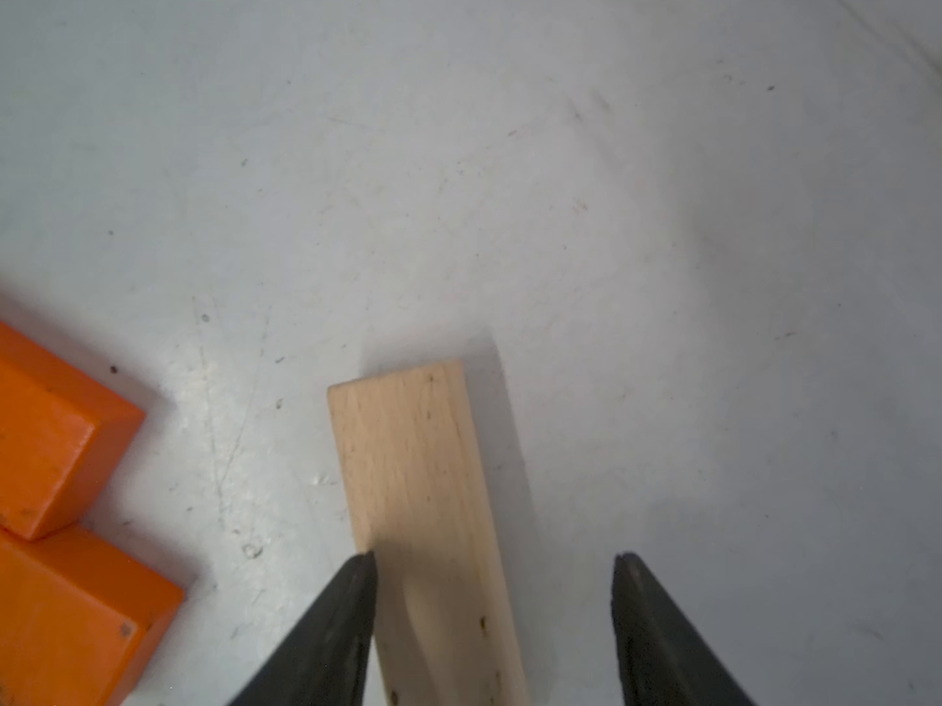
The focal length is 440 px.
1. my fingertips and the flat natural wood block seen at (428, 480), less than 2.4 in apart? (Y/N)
Y.
